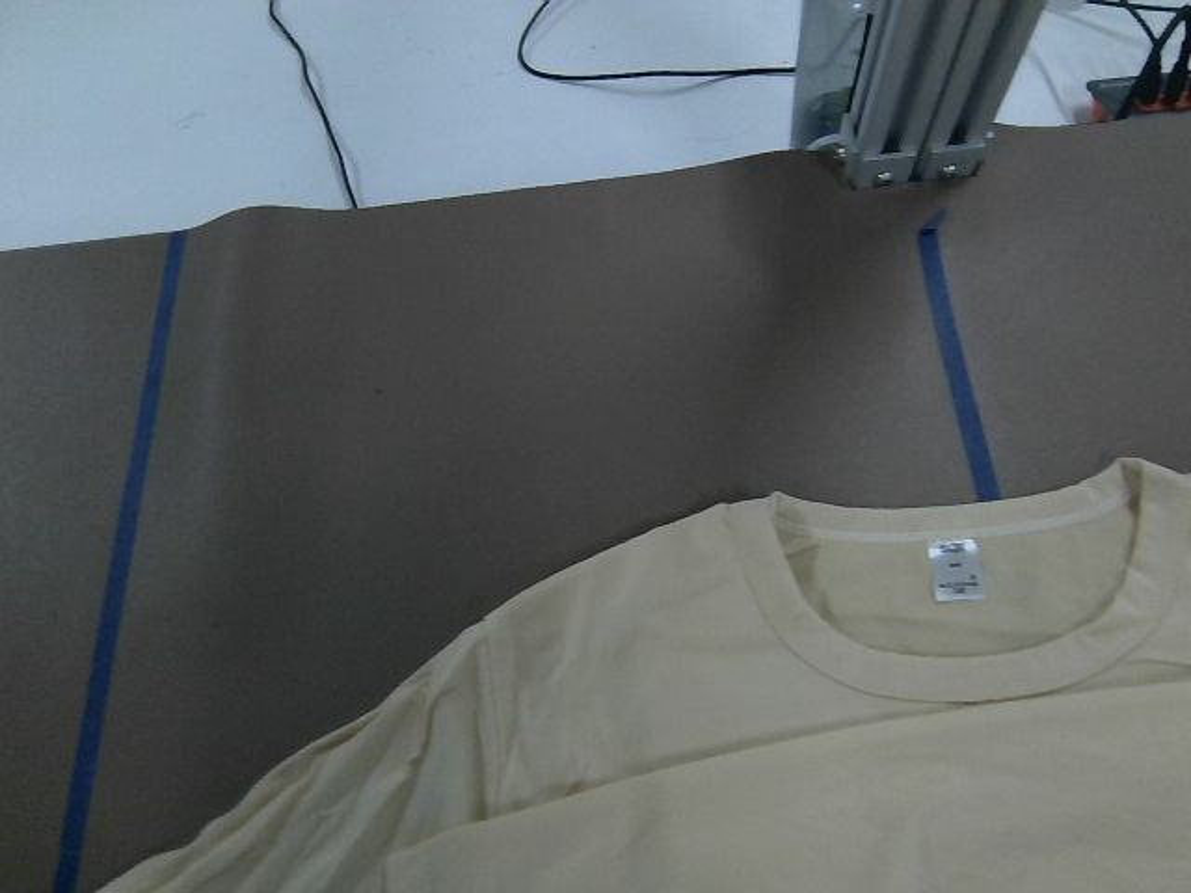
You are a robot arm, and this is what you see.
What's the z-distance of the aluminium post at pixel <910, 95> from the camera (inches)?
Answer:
15.3 in
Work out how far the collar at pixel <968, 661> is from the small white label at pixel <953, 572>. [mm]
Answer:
37 mm
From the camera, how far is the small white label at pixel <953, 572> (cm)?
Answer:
36.4 cm
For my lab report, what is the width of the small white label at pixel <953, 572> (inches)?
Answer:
0.8 in
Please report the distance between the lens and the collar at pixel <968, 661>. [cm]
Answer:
35.0 cm
